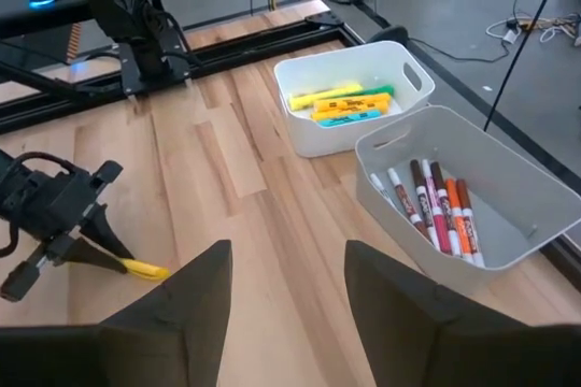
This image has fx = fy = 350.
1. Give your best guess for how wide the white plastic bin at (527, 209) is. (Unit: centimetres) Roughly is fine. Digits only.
20
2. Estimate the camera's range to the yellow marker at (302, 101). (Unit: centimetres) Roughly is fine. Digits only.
55
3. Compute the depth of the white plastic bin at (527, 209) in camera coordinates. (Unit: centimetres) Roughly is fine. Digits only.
37
